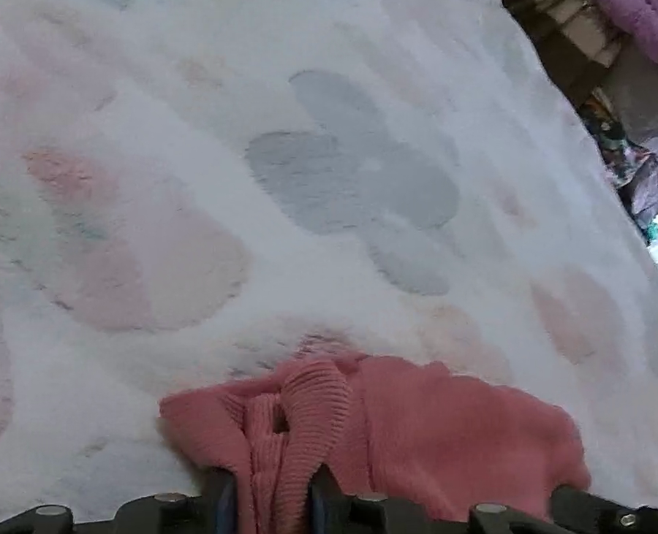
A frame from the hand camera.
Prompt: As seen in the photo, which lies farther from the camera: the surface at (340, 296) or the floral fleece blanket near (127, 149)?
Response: the surface at (340, 296)

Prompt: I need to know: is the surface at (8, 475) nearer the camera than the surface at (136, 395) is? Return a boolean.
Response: true

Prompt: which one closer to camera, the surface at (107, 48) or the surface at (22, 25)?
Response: the surface at (22, 25)

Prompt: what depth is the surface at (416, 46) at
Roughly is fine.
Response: around 572 mm

